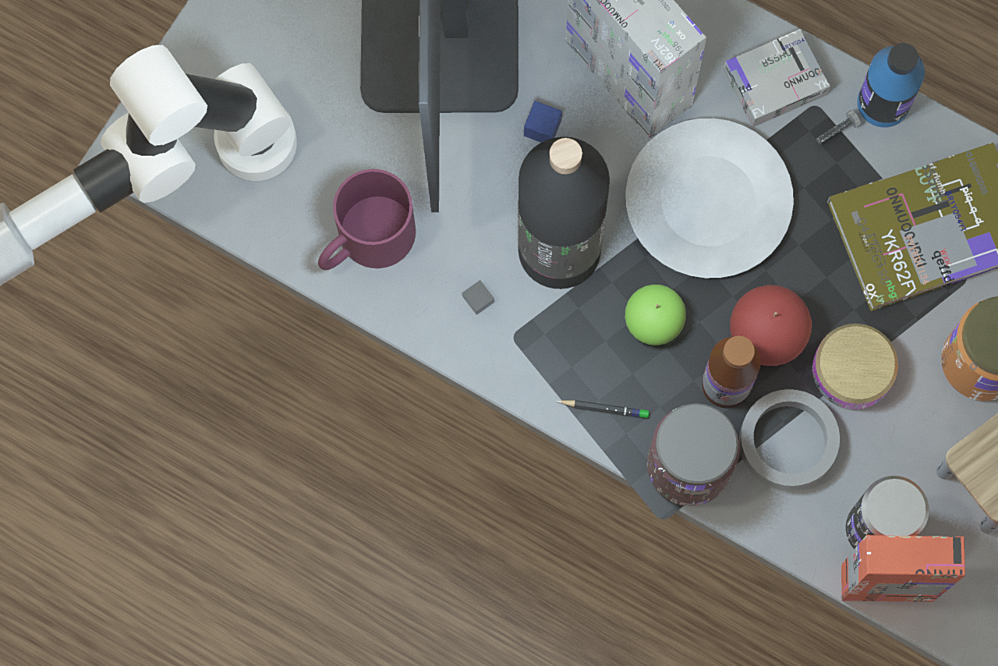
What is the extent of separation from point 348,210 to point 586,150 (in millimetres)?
353

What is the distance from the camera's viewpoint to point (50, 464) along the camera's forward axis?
10.984ft

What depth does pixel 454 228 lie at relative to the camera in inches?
97.85

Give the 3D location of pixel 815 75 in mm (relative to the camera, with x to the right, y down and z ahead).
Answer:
(338, -275, 2497)

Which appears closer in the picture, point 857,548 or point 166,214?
point 857,548

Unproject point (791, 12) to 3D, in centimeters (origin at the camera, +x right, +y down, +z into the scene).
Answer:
(43.9, -48.0, 351.4)

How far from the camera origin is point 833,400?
2418mm

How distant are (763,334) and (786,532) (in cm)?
20.6

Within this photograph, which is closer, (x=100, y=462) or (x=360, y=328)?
(x=360, y=328)

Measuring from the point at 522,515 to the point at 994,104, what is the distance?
0.934 m

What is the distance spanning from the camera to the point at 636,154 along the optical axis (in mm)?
2505

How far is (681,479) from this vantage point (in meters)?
2.304

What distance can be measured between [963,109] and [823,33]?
0.775 ft

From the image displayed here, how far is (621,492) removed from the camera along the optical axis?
10.933ft

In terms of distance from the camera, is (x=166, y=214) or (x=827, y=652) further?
(x=827, y=652)

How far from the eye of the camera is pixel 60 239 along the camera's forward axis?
3432mm

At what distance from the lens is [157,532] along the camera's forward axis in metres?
3.322
